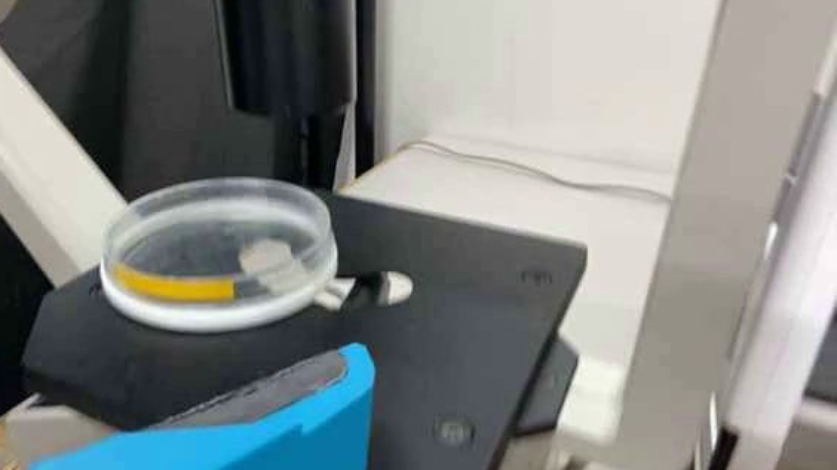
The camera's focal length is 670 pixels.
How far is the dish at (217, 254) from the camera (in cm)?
25.8
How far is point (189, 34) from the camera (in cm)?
83.7
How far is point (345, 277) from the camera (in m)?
0.28
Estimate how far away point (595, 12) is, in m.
0.79
